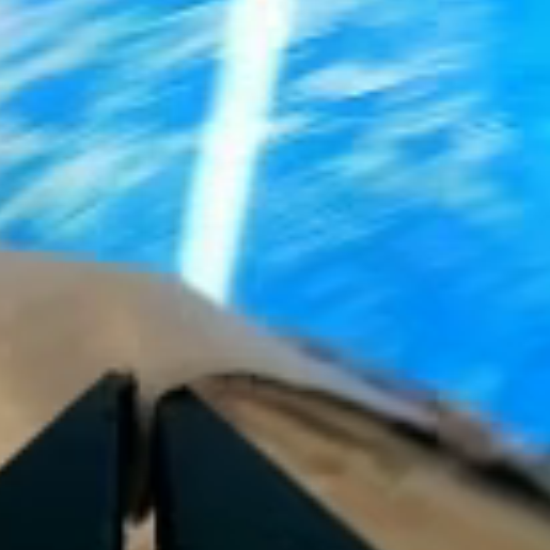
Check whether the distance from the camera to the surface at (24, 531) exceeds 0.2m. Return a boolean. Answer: false
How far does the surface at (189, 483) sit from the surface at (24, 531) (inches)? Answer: 1in
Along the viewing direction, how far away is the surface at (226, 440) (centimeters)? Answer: 17cm
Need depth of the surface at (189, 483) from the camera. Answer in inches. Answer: 6in
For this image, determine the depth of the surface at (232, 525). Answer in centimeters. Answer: 15cm
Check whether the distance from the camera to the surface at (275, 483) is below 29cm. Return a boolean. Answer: true
